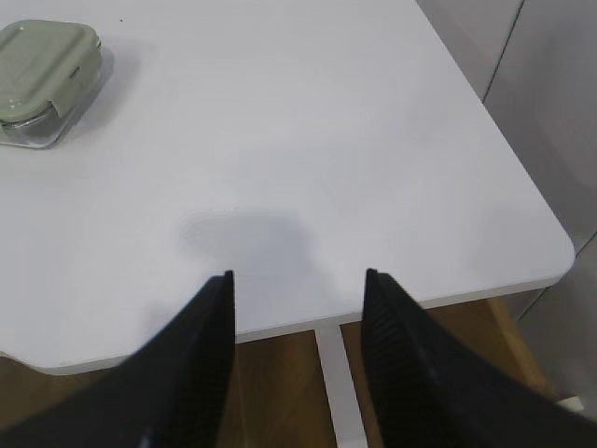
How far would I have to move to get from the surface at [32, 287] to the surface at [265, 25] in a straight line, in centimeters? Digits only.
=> 37.4
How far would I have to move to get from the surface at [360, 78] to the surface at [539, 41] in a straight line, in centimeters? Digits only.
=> 51.8
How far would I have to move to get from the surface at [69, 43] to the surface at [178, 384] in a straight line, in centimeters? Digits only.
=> 44.1
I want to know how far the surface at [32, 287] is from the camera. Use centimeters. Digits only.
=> 34.3
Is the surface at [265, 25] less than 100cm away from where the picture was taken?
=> Yes.
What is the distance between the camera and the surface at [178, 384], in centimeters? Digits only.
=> 7.2
